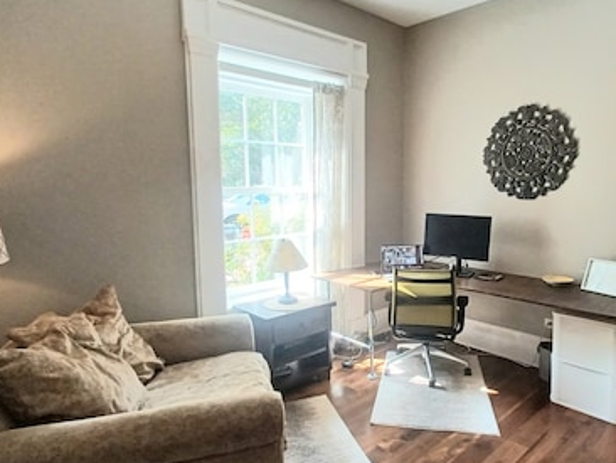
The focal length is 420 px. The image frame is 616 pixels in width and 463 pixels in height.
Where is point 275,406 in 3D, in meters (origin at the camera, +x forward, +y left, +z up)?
(1.56, 0.10, -0.63)

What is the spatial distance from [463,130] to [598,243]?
1.40 meters

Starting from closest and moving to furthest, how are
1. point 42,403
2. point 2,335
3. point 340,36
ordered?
point 42,403, point 2,335, point 340,36

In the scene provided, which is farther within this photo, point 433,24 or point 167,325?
point 433,24

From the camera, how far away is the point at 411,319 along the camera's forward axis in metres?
2.92

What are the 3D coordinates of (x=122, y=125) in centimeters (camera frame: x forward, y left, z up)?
(253, 100, 59)

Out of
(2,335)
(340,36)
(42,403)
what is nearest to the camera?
(42,403)

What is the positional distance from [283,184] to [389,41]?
168cm

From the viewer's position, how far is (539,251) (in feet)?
10.1

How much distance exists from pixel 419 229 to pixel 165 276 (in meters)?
2.31

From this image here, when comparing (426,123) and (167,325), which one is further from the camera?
(426,123)

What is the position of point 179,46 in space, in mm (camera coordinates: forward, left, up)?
(2684, 744, 1121)

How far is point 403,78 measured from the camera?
394 cm

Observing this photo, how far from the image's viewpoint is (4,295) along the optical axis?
2.27 m

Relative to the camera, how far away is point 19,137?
2.26 meters

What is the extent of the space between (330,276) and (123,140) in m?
1.72

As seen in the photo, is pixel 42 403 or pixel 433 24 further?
pixel 433 24

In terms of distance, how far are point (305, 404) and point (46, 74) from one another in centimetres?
235

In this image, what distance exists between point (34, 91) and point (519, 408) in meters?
3.25

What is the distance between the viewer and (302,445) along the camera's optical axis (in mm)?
2368

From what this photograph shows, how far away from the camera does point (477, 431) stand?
2345 millimetres

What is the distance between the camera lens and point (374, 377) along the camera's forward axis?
3.08 meters

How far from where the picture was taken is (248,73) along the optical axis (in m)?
3.12
